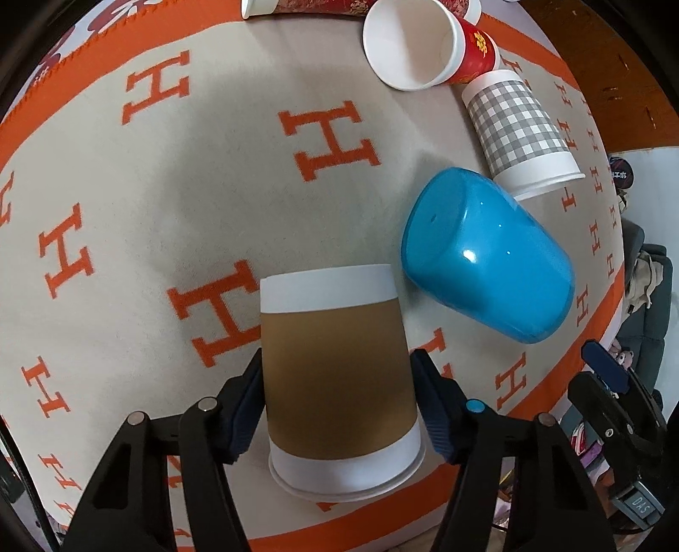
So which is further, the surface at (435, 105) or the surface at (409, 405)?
The surface at (435, 105).
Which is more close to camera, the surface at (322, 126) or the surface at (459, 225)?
The surface at (459, 225).
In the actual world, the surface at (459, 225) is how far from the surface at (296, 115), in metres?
0.105 meters.
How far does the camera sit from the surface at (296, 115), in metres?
0.122 meters.
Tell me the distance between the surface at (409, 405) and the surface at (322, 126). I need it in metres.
0.145 meters.
